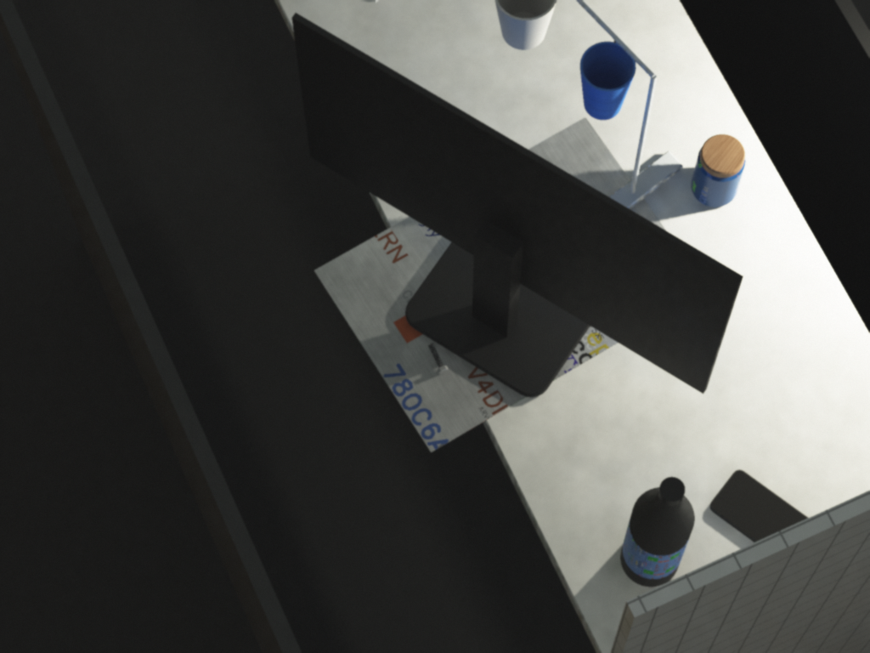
Input: how far away is the cup at column 606, row 79 from the camera in this shot
I need it in meters. Digits only.
Output: 2.78
Input: Which one is more in the foreground, pixel column 2, row 65 or pixel column 737, row 510?
Output: pixel column 737, row 510
Input: how far apart the bolt at column 437, row 360 and pixel column 649, row 214
I need it in meters. Digits only.
Output: 0.36
